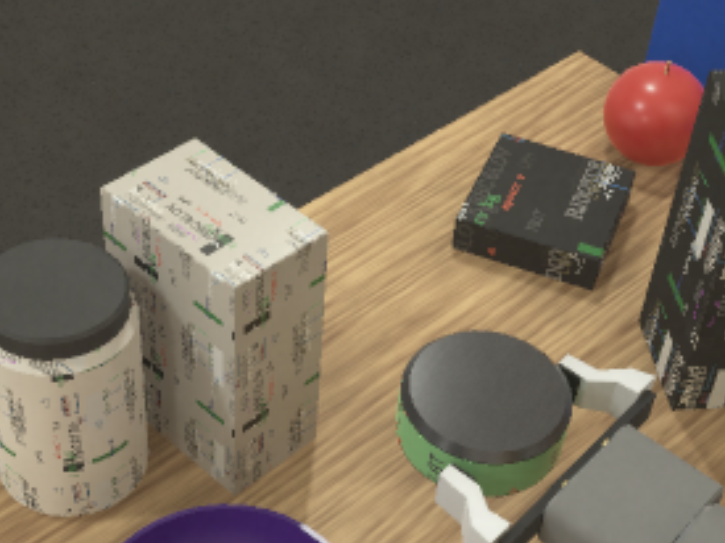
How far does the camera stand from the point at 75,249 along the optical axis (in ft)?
2.358

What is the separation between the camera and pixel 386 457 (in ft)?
2.644

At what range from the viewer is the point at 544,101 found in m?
1.066

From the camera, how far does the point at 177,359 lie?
0.750m

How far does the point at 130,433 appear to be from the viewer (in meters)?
0.742

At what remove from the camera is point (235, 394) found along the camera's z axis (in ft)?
2.374

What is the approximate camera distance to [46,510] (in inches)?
29.65

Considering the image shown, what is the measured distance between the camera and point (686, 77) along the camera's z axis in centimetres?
98.5
